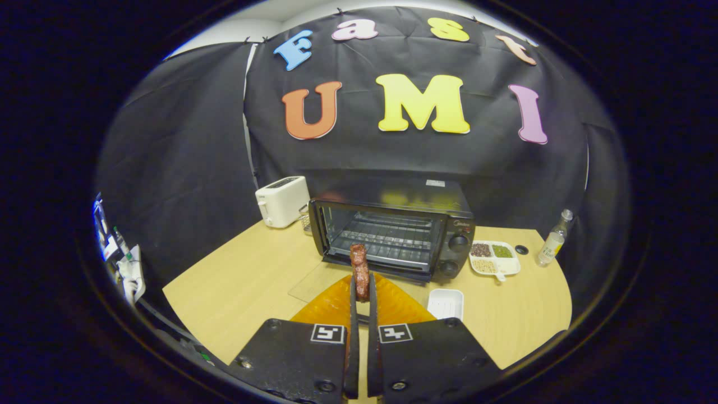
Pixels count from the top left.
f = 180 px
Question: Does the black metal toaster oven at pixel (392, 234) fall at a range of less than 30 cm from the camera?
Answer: nope

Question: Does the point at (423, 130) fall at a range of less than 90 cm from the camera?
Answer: yep

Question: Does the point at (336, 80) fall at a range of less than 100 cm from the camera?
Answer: yep

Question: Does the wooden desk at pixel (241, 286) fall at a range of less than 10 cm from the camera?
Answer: nope

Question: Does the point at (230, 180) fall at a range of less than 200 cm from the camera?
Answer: yep

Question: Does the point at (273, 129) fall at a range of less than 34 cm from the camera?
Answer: nope

